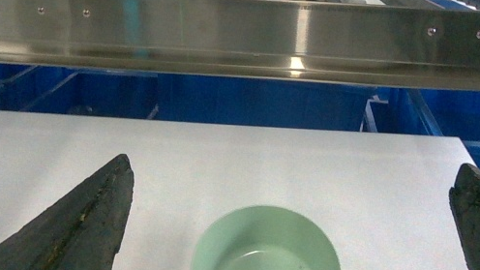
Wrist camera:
TCP to the green bowl along tool axis:
16 cm
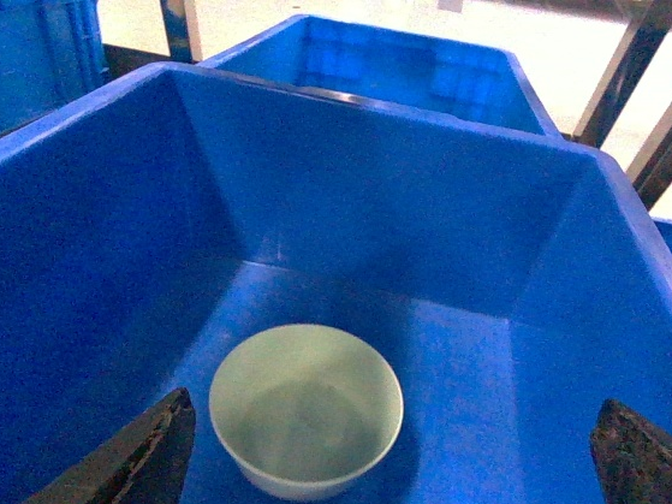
TCP to the big blue bin at x=535, y=398 along tool axis:
19 cm
